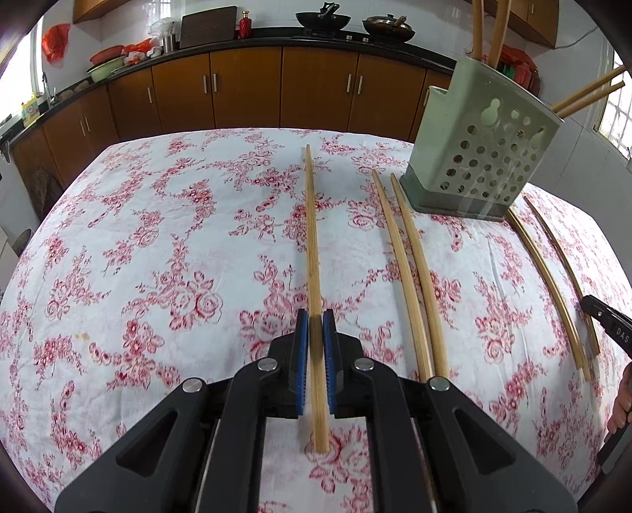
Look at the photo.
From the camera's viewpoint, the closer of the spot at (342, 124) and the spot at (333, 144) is the spot at (333, 144).
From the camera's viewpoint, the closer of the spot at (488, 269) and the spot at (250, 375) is the spot at (250, 375).
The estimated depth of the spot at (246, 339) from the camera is 120 millimetres.
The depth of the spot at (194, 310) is 126 millimetres.
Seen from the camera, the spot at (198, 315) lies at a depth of 125 millimetres.
